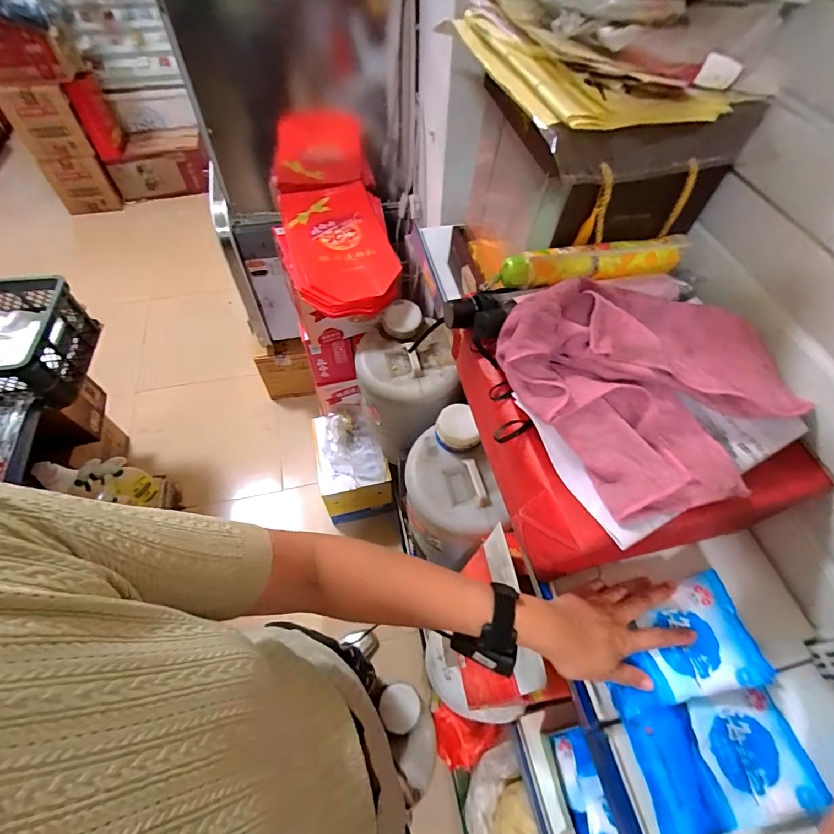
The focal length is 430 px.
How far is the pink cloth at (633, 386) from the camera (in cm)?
46.2
